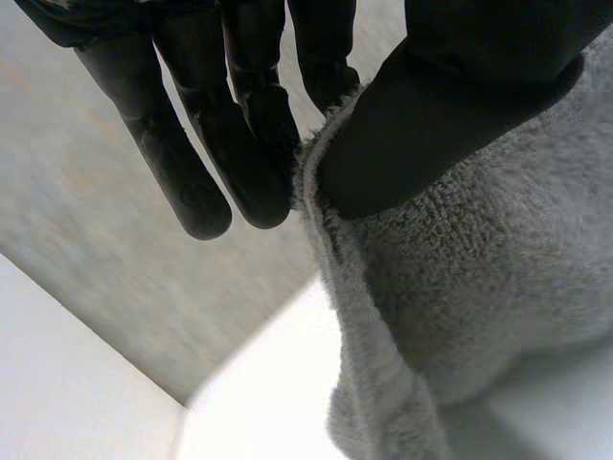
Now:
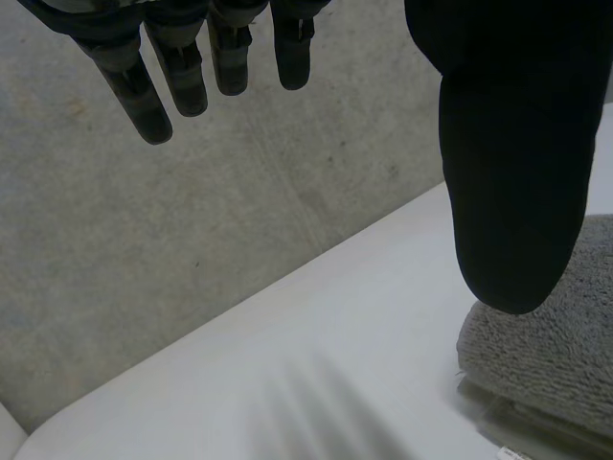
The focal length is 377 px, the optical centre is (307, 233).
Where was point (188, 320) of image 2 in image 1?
[287, 290]
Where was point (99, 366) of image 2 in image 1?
[223, 344]
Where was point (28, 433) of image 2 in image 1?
[185, 406]
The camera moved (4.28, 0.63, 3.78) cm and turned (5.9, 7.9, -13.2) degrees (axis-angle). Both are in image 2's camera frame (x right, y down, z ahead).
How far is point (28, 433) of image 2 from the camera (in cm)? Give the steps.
In image 1: (185, 406)
Lens distortion: small
Corrected for the turn = (185, 406) rotated by (-5.9, -7.9, 13.2) degrees = (70, 425)
Parallax in x = 70 - 28 = 42 px
Pixels from centre = 70 - 307 = -237 px
Depth = (focal length * move right - pixels from centre * move ahead) / parallax = (377 * 4.28 - (-237) * 3.78) / 42 = (1613.56 - (-895.86)) / 42 = 2509.42 / 42 = 59.7 cm
